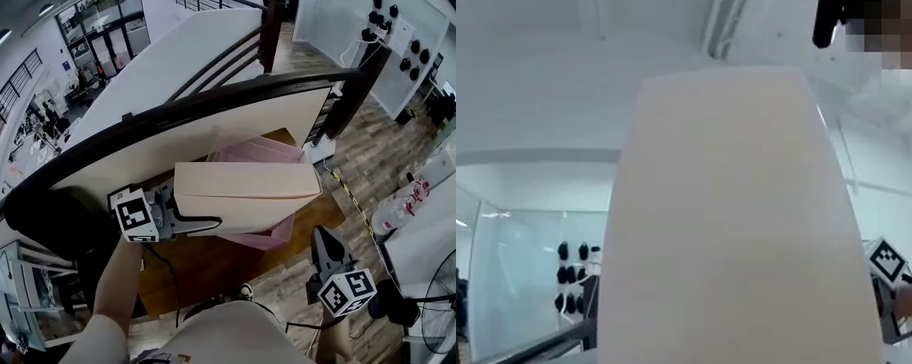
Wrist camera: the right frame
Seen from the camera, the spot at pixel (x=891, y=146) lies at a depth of 2.20 m.
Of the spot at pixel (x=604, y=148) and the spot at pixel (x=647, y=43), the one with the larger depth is the spot at pixel (x=647, y=43).
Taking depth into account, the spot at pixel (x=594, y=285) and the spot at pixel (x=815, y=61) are 2.85 m apart.
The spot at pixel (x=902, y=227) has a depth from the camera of 1.75 m.
